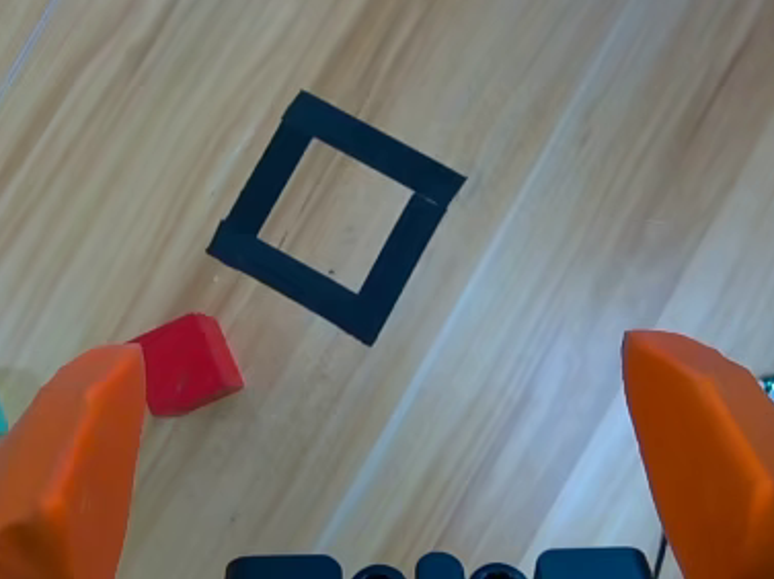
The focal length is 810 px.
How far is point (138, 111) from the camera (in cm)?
44.9
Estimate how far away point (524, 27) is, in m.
0.427
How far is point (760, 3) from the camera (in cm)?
41.4
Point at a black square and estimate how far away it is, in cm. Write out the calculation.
Position in the image: (311, 120)
Endpoints: (290, 296), (381, 131)
Span in pixels = √((381 - 290)² + (296 - 131)²) = 188 px
Physical span ≈ 10.1 cm
Depth = focal length · physical span / span in pixels = 810 · 10.1 / 188 = 43.5 cm
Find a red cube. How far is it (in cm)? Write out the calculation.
Position in the image: (194, 368)
Endpoints: (166, 325), (201, 406)
Span in pixels = √((201 - 166)² + (406 - 325)²) = 88 px
Physical span ≈ 4.3 cm
Depth = focal length · physical span / span in pixels = 810 · 4.3 / 88 = 39.6 cm
